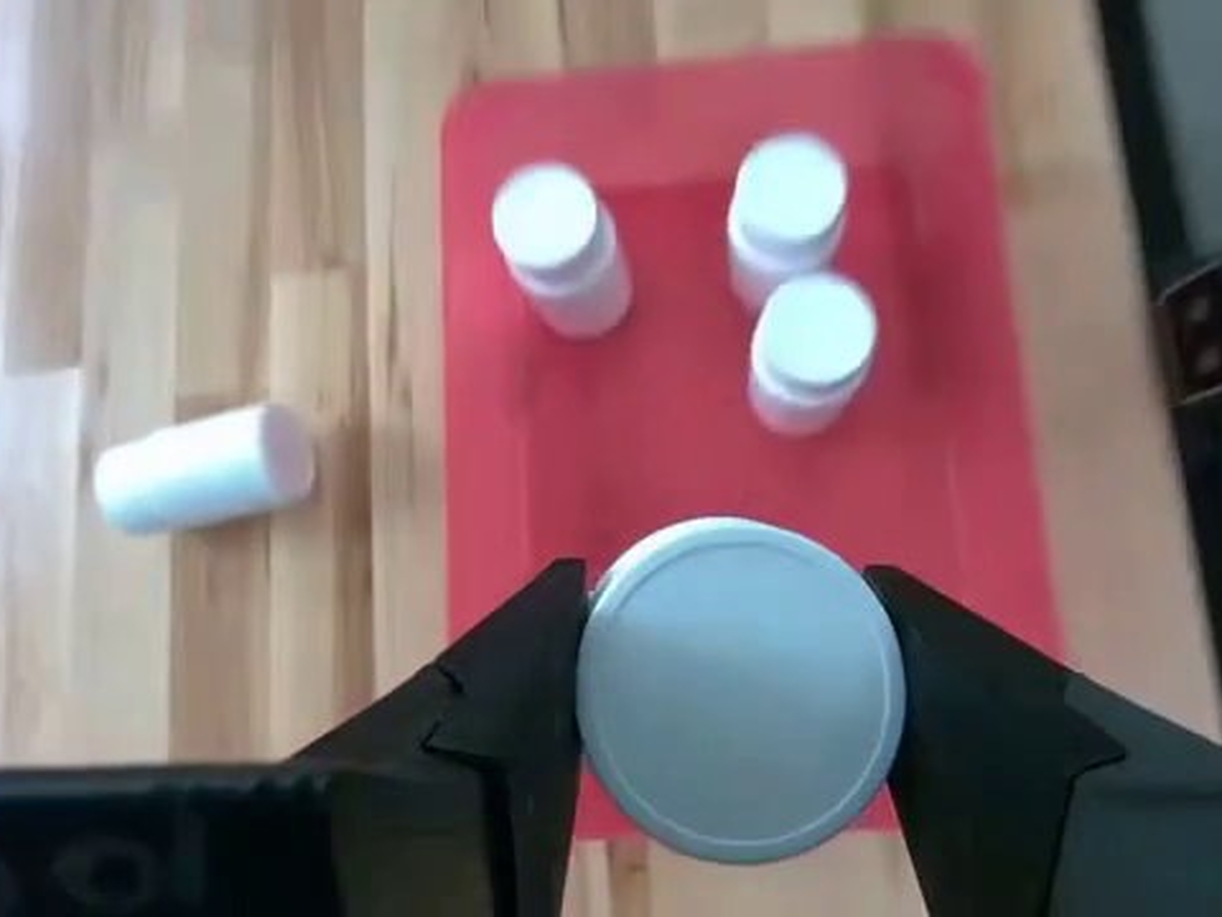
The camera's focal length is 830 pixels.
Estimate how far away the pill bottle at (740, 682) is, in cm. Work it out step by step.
Real size ≈ 3.6 cm
Edges: (740, 518), (740, 864)
Apparent size = 864 − 518 = 346 px
Distance from the camera = focal length × real size ÷ apparent size = 830 × 3.6 ÷ 346 = 8.6 cm
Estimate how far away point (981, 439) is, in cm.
30.8
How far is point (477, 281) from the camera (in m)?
0.307
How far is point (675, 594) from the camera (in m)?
0.087
